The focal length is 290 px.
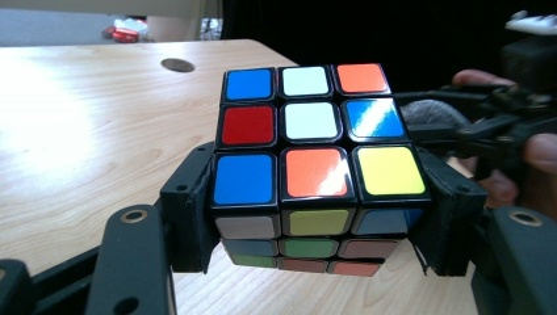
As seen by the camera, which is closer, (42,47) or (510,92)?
(510,92)

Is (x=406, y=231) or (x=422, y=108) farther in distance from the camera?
(x=422, y=108)

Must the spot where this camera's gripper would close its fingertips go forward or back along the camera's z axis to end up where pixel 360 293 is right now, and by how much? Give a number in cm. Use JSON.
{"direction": "forward", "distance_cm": 10.4}

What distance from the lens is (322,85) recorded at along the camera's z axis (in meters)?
0.099

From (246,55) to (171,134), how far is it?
1.009 feet

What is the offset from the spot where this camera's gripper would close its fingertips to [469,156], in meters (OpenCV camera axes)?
(0.131, -0.002, 0.097)

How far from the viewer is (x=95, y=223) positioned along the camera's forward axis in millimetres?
198

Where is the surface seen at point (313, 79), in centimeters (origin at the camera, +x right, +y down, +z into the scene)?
(1.2, -2.8, 10.1)

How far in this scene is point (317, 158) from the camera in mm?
83

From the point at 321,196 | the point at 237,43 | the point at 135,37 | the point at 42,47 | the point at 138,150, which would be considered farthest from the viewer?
the point at 135,37

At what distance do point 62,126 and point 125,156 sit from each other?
6.9 cm

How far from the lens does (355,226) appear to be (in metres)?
0.082

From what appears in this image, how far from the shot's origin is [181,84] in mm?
389

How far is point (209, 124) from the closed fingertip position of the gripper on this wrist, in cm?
24.3

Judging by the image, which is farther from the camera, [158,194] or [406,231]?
[158,194]

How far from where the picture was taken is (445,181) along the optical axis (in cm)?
7.3

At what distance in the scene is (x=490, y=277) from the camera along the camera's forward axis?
2.51 inches

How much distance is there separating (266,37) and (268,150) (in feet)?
4.735

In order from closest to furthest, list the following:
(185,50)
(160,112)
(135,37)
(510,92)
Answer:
1. (510,92)
2. (160,112)
3. (185,50)
4. (135,37)

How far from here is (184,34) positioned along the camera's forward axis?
1774 mm

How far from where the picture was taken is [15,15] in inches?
50.70

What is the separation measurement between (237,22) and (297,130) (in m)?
1.494

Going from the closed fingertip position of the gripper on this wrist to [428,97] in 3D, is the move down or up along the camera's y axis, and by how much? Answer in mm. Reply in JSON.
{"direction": "up", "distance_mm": 53}

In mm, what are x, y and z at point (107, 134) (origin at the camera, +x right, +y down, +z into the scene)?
(-164, -22, 271)

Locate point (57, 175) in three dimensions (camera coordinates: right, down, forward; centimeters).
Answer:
(-17.2, 1.4, 22.0)

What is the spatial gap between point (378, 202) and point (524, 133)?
7.03 inches

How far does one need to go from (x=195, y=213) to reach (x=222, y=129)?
0.030m
